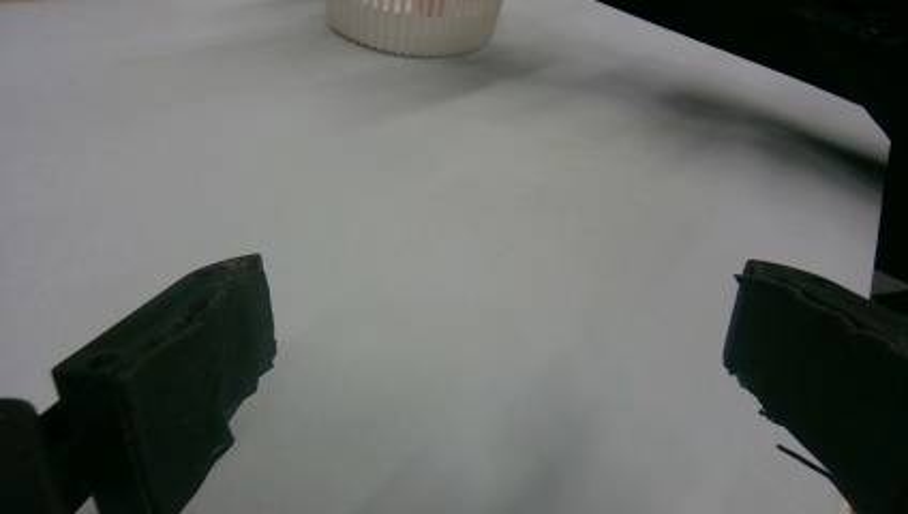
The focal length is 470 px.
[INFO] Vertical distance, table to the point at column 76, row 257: 0 millimetres
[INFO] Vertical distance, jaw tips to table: 59 millimetres
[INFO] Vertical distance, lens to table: 140 millimetres
